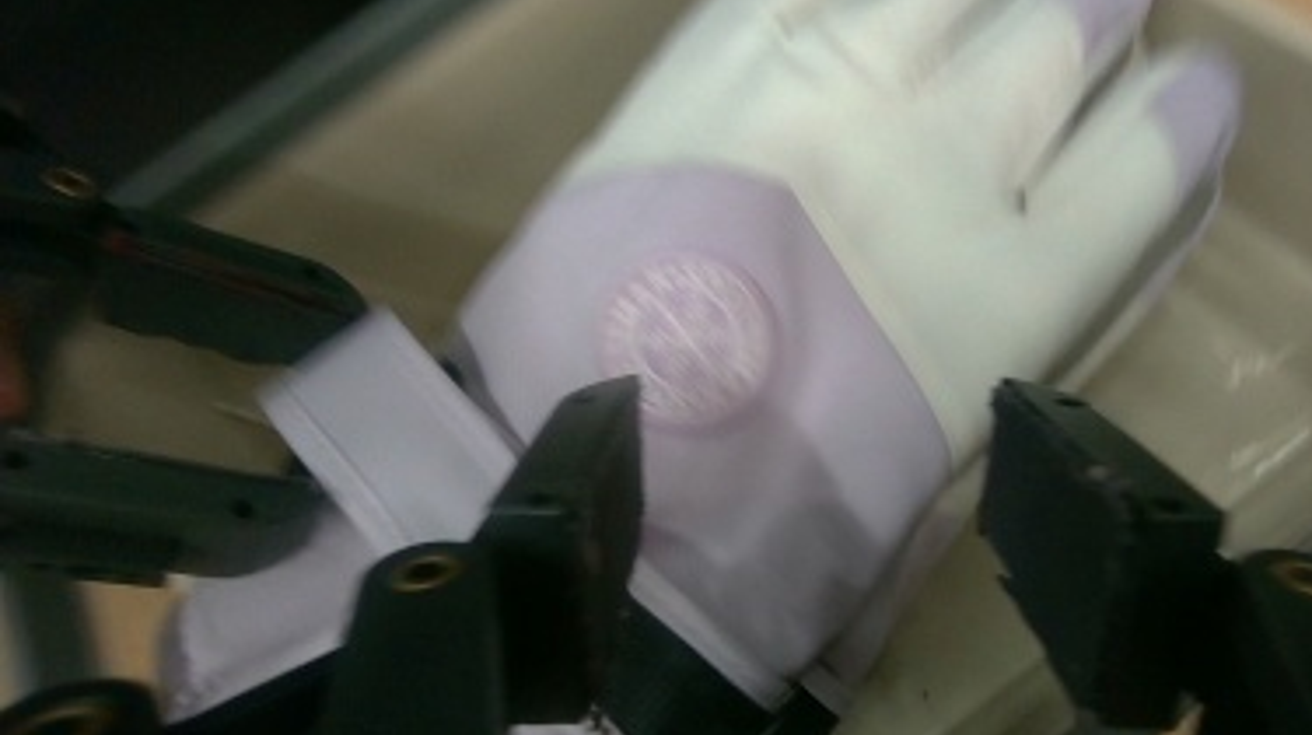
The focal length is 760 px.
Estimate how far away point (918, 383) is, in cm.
12.5
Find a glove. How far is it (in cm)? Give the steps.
Pixel: (841, 232)
Opposite edges: (560, 185), (940, 489)
Span in pixels = sqrt((940 - 560)^2 + (489 - 185)^2) = 487 px
Physical span ≈ 9.0 cm
Depth = focal length * physical span / span in pixels = 760 * 9.0 / 487 = 14.0 cm
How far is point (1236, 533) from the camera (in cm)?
17.1
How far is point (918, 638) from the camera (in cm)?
17.6
